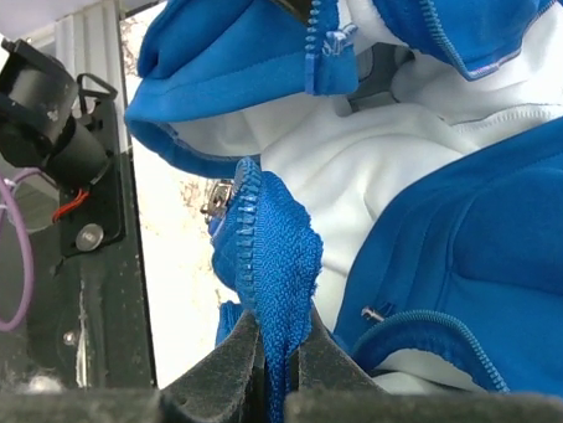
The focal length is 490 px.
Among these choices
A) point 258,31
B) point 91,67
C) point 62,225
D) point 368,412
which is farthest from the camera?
point 91,67

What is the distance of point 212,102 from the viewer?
227mm

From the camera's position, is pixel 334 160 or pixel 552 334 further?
pixel 334 160

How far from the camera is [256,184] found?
0.382 feet

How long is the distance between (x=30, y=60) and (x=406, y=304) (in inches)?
14.42

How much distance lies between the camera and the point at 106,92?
590mm

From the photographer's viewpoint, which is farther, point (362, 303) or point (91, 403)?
point (362, 303)

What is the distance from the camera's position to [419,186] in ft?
1.086

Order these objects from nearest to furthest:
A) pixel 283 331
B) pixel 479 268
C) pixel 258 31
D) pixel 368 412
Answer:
pixel 368 412, pixel 283 331, pixel 258 31, pixel 479 268

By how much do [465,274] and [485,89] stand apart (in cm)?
13.3

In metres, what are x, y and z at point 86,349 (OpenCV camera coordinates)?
(-0.176, 0.125, 0.439)

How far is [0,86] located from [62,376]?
25.1cm

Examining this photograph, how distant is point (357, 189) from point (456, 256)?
107mm

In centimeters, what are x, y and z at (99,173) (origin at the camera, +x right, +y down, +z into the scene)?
(-19.0, -4.0, 52.3)

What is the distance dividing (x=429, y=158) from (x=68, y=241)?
1.194ft

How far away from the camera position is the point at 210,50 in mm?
226

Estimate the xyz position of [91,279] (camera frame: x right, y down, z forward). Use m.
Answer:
(-0.183, 0.066, 0.475)

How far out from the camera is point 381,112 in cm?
38.1

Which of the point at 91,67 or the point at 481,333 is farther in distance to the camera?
the point at 91,67

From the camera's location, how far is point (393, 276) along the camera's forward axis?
0.321 metres

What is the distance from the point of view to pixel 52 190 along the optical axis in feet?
1.806

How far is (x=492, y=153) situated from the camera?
0.329 m

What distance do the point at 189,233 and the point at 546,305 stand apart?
0.319 metres
